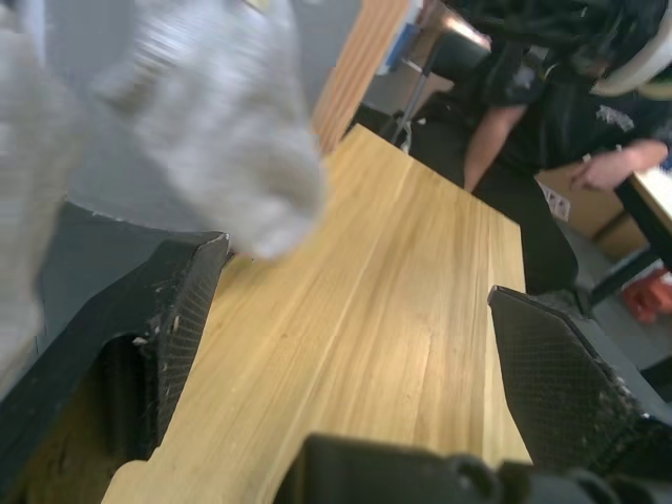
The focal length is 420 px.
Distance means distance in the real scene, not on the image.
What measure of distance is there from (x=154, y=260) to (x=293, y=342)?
0.819ft

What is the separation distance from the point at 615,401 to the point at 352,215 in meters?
0.387

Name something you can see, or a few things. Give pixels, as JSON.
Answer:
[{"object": "person", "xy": [545, 95]}]

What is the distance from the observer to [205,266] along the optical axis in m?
0.080

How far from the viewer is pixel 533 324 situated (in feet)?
0.272

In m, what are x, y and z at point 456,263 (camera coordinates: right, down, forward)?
(0.128, 0.013, 0.436)

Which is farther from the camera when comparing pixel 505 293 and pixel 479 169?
pixel 479 169

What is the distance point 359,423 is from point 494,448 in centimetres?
10.3

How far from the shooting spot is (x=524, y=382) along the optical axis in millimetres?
83

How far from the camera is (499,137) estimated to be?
925 millimetres

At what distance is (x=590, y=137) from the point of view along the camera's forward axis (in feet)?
2.949

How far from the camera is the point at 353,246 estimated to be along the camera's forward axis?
40.8 cm

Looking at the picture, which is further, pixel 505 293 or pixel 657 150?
pixel 657 150

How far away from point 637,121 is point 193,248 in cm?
108.9

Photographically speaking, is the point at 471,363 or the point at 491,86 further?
the point at 491,86

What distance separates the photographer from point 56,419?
1.87 inches

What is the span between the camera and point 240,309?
1.049 ft

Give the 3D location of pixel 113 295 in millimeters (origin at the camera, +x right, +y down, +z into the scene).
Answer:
(-34, 7, 64)
